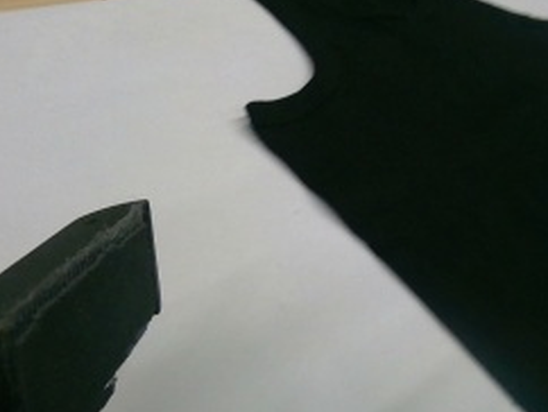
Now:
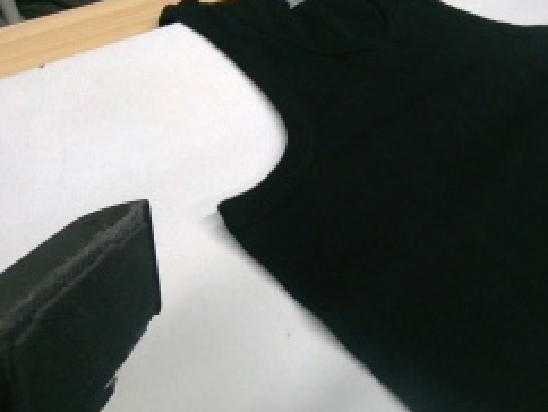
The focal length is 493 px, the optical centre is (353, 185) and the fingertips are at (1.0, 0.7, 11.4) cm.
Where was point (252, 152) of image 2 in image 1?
[281, 78]
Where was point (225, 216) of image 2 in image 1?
[251, 115]
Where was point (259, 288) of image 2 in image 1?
[274, 174]
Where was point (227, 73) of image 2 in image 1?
[266, 21]
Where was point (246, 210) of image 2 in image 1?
[271, 115]
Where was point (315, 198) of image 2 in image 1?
[335, 115]
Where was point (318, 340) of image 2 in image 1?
[324, 219]
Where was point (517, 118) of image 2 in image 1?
[527, 86]
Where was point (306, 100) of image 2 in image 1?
[335, 47]
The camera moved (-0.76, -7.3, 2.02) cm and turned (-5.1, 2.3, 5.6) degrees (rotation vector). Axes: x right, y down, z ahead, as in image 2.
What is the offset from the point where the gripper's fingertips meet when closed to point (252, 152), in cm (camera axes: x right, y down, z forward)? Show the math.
Same point in image 1: (281, 78)
Lens distortion: small
With the camera's turn undone = (281, 78) rotated by (5.1, -2.3, -5.6) degrees = (246, 39)
Parallax in y = 39 - 152 = -113 px
Pixels from centre = 39 - 185 = -146 px
Depth = (focal length · move down - pixels from centre · move ahead) / parallax = (493 · (-7.3) - (-146) · 2.02) / (-113) = (-3598.9 - (-294.92)) / (-113) = -3303.98 / (-113) = 29.2 cm
Right of the camera = (x - centre x) · depth / focal length = (252 - 353) · 29.2 / 493 = -6.0 cm
Down from the camera = (y - centre y) · depth / focal length = (152 - 185) · 29.2 / 493 = -2.0 cm
Offset = (right, down, depth) - fingertips = (-6.0, -2.0, 29.2) - (1.0, 0.7, 11.4) = (-7.0, -2.7, 17.8) cm
Between the fingers? no
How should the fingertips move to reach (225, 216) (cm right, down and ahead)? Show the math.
Same point in image 1: (251, 115)
Lens distortion: small
With the camera's turn undone = (251, 115) rotated by (5.1, -2.3, -5.6) degrees = (220, 80)
Parallax in y = 80 - 216 = -136 px
Pixels from centre = 80 - 185 = -105 px
Depth = (focal length · move down - pixels from centre · move ahead) / parallax = (493 · (-7.3) - (-105) · 2.02) / (-136) = (-3598.9 - (-212.1)) / (-136) = -3386.8 / (-136) = 24.9 cm
Right of the camera = (x - centre x) · depth / focal length = (225 - 353) · 24.9 / 493 = -6.5 cm
Down from the camera = (y - centre y) · depth / focal length = (216 - 185) · 24.9 / 493 = 1.6 cm
Offset = (right, down, depth) - fingertips = (-6.5, 1.6, 24.9) - (1.0, 0.7, 11.4) = (-7.5, 0.9, 13.5) cm
Between the fingers? no
